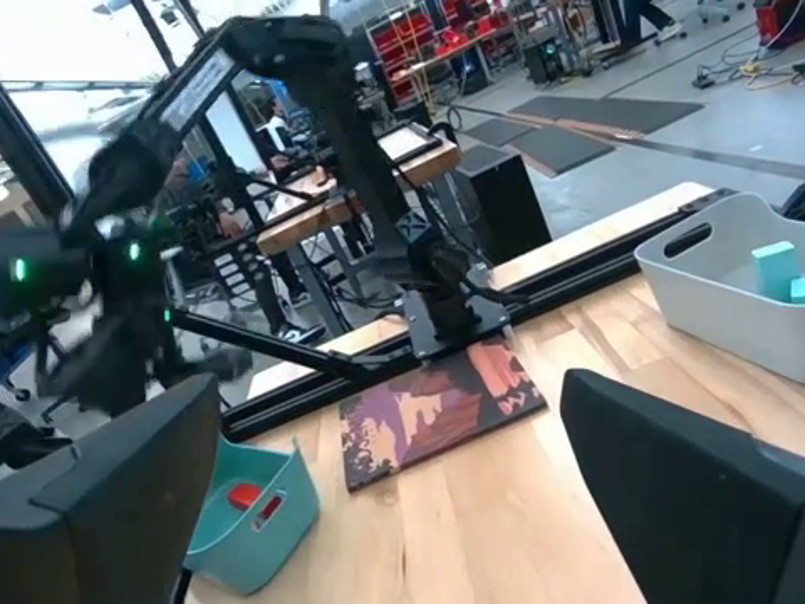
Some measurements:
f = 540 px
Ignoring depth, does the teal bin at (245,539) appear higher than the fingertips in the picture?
no
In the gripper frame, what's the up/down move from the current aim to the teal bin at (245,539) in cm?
30.9 cm down
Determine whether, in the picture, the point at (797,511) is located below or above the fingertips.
below
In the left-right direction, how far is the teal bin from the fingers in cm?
10.3 cm to the left
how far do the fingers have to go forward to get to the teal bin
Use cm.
approx. 27.2 cm
